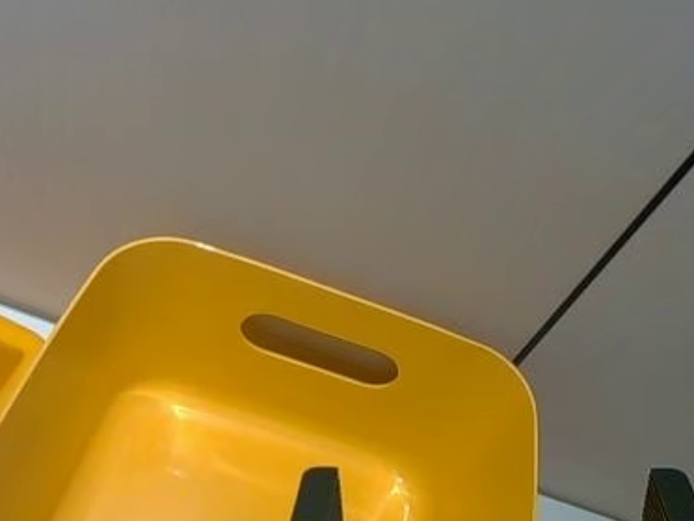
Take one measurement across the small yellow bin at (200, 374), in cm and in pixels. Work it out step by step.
Real size: about 21.0 cm
Opposite edges: (3, 426), (534, 484)
Size in the image = sqrt((534 - 3)^2 + (484 - 426)^2) = 534 px
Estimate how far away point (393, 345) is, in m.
0.355
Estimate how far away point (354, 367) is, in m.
0.387
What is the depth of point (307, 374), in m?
0.379
